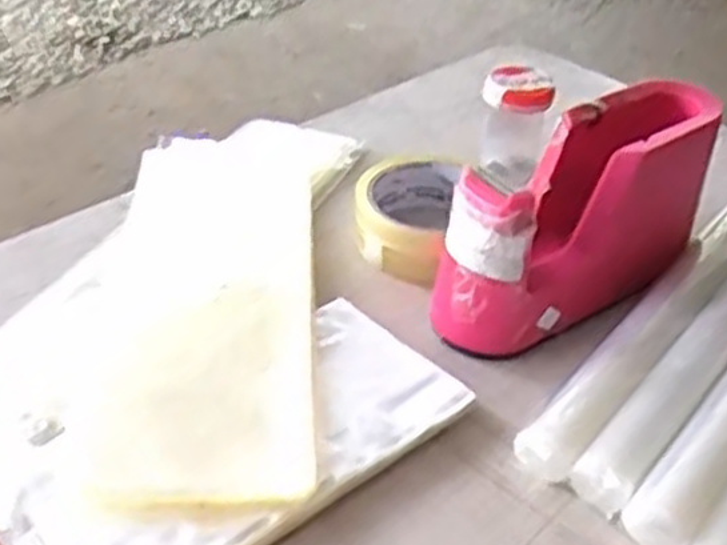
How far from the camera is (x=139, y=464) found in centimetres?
43.5

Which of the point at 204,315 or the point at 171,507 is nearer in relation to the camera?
the point at 171,507

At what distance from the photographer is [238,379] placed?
47.7cm

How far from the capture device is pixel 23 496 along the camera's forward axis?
0.411 meters

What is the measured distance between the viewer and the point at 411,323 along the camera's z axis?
0.550 metres

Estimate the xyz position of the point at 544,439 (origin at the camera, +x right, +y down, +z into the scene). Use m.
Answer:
(0.083, 0.076, 0.448)

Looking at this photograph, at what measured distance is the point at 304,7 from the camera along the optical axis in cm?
269.4

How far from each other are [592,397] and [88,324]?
26.6cm

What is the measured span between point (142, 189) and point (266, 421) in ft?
0.732

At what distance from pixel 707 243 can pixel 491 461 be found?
216mm

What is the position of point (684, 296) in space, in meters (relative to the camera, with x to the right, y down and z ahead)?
(0.178, 0.013, 0.543)

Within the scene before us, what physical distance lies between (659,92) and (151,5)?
2.289 meters

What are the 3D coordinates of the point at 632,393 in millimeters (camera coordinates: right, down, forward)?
(132, 59, 480)

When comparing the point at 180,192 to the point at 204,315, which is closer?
the point at 204,315

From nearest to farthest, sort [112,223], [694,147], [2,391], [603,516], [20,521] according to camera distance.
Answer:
[20,521], [603,516], [2,391], [694,147], [112,223]

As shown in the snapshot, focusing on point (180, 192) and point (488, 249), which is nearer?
point (488, 249)

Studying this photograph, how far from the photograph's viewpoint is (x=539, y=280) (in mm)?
505

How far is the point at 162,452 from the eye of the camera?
1.440ft

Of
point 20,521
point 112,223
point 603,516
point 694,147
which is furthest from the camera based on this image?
point 112,223

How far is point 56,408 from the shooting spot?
46.6cm

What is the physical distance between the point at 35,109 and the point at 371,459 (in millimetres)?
1899

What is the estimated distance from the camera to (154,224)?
1.961ft

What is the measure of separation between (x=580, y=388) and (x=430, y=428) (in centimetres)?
7.7
